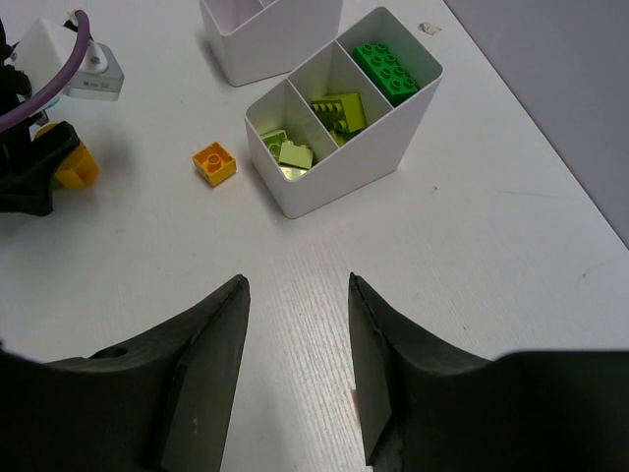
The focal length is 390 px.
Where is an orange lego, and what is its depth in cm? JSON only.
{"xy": [214, 162], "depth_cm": 40.3}
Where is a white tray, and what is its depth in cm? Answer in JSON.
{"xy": [371, 154], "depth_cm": 36.1}
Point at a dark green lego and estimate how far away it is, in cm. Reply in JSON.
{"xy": [380, 66], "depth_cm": 34.6}
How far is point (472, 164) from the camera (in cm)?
44.1
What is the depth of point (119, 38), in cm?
48.6
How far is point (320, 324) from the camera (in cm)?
35.2
